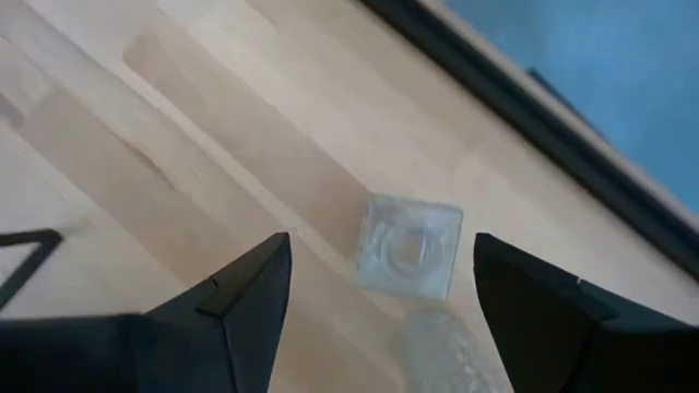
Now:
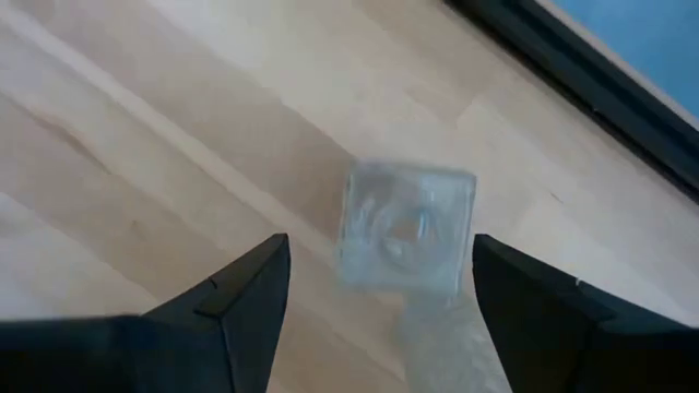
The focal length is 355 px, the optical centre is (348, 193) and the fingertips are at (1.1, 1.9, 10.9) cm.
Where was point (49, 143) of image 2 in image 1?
[130, 163]
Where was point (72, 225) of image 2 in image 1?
[138, 230]
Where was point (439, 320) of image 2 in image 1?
[432, 327]
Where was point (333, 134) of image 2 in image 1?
[355, 172]
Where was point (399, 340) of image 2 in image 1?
[398, 346]
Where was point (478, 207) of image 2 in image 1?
[465, 234]
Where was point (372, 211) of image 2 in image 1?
[382, 233]
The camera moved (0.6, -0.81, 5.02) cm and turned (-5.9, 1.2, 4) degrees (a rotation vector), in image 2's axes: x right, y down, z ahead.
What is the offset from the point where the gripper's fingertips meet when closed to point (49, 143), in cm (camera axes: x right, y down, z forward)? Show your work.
Match in image 1: (130, 163)
Lens distortion: small
Without the rotation = (130, 163) rotated by (5.9, -1.2, -4) degrees = (114, 141)
Parallax in x = 114 − 49 = 65 px
Pixels from centre = 114 − 348 = -234 px
Depth = (focal length × move right − pixels from centre × move ahead) / parallax = (355 × 0.6 − (-234) × 5.02) / 65 = (213 − (-1174.68)) / 65 = 1387.68 / 65 = 21.3 cm
Right of the camera ≈ -18.2 cm
Down from the camera ≈ -3.0 cm
From the fingertips = (right, down, depth) − fingertips = (-18.2, -3.0, 21.3) − (1.1, 1.9, 10.9) = (-19.3, -4.9, 10.4) cm
Would closing now pinch that exact spot? no
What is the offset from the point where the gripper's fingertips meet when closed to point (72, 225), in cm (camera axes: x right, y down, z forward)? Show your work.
Match in image 1: (138, 230)
Lens distortion: small
Without the rotation = (138, 230) rotated by (5.9, -1.2, -4) degrees = (131, 208)
Parallax in x = 131 − 72 = 59 px
Pixels from centre = 131 − 348 = -217 px
Depth = (focal length × move right − pixels from centre × move ahead) / parallax = (355 × 0.6 − (-217) × 5.02) / 59 = (213 − (-1089.34)) / 59 = 1302.34 / 59 = 22.1 cm
Right of the camera ≈ -17.4 cm
Down from the camera ≈ 2.0 cm
From the fingertips = (right, down, depth) − fingertips = (-17.4, 2.0, 22.1) − (1.1, 1.9, 10.9) = (-18.5, 0.1, 11.2) cm
Would closing now pinch that exact spot? no
